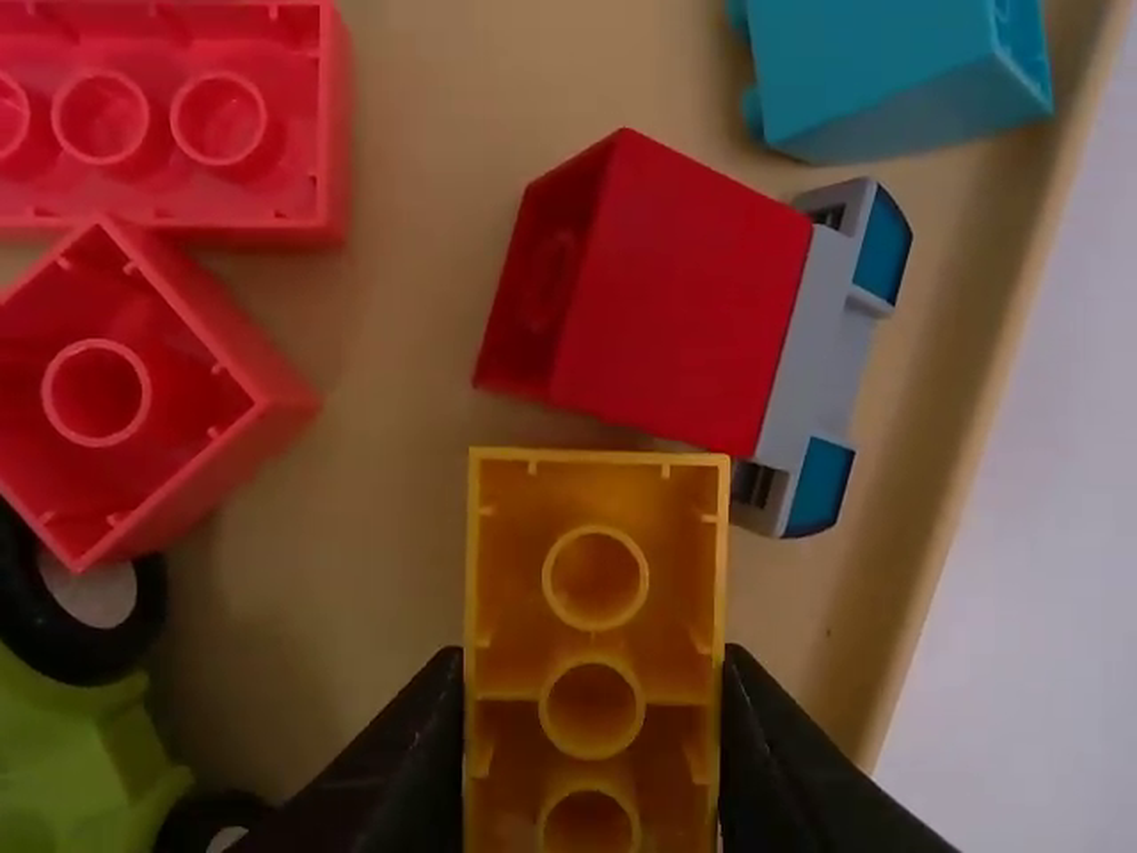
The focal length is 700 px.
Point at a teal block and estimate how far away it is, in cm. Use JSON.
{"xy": [898, 80], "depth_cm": 8.6}
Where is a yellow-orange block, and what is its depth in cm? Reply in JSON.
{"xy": [596, 507], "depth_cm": 9.0}
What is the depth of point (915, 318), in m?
0.108
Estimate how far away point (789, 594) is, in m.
0.108
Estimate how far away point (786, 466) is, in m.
0.091
